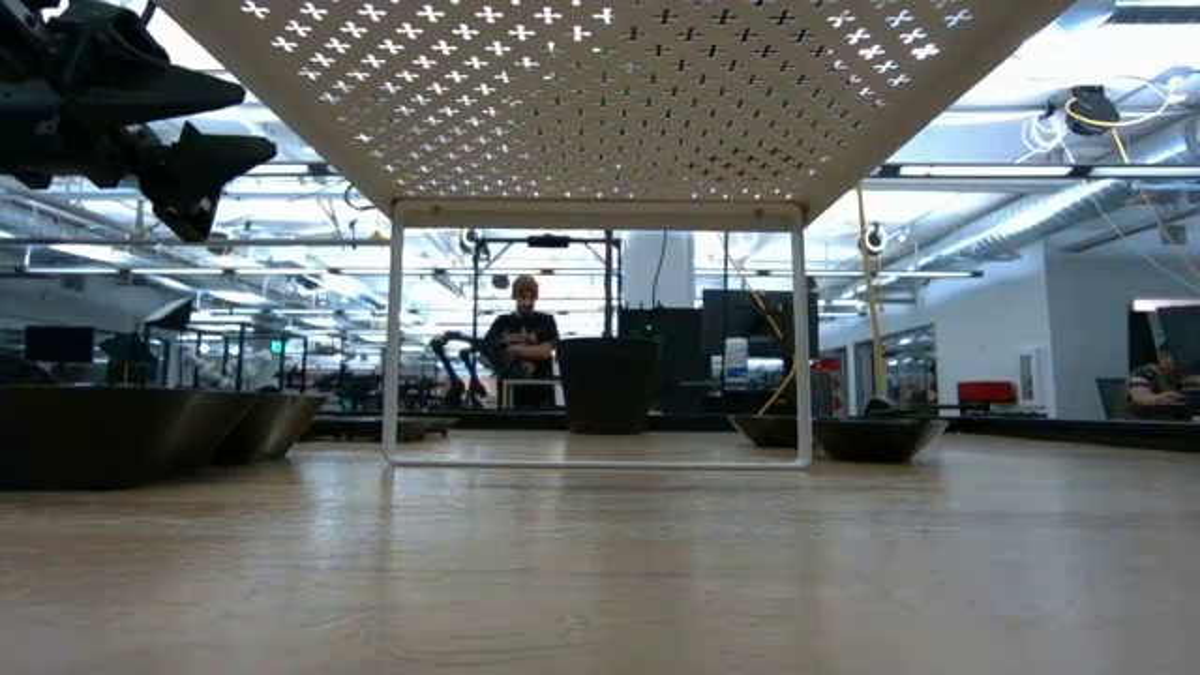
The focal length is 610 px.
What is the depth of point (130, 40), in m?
0.39
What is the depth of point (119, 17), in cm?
37.4
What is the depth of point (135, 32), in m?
0.39
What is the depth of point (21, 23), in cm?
29.8
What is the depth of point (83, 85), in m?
0.32
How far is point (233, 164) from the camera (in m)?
0.38
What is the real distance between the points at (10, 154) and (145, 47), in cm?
10.5
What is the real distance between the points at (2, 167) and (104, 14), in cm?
10.8
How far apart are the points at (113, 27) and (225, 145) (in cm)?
9.0
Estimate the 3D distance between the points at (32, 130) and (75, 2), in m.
0.09
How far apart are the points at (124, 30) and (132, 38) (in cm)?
0.6
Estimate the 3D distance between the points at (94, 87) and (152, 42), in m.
0.10
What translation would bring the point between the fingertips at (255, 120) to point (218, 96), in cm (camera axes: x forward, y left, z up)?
-2.8, 0.5, 0.4
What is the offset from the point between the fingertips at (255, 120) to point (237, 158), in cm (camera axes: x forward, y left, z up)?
1.7, 2.2, -1.7
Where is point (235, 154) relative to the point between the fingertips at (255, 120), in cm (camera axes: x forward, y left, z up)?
1.9, 2.4, -1.5
